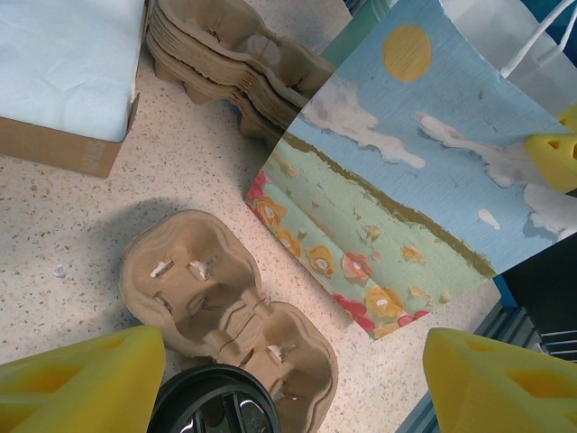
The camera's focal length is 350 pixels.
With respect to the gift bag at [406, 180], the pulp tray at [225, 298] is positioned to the left in the frame.
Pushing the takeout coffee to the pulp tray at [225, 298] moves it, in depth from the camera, farther
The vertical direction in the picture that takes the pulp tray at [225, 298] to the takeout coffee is down.
